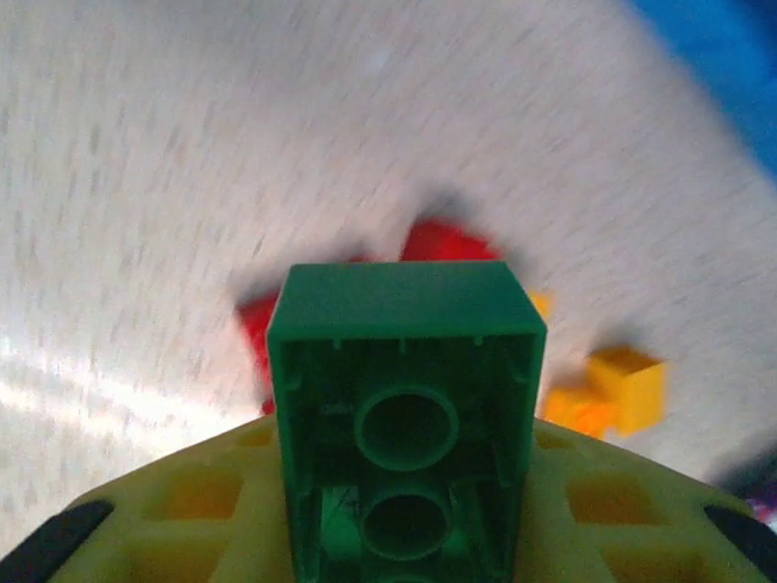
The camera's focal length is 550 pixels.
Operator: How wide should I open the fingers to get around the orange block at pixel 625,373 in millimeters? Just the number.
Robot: 38
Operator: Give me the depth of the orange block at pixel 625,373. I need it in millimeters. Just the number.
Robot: 306
